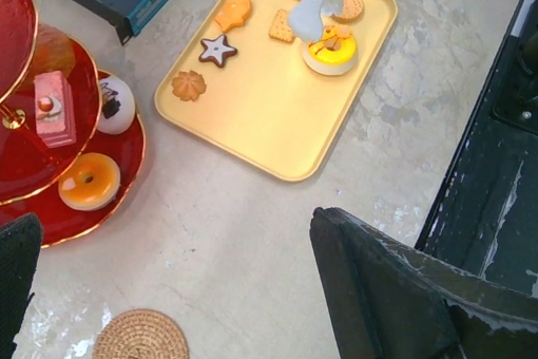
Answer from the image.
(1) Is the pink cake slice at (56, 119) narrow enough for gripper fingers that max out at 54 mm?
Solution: Yes.
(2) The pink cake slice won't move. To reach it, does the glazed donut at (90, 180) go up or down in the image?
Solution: up
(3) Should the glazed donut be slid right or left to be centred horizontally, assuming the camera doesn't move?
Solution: right
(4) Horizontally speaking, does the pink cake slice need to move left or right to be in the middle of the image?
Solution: right
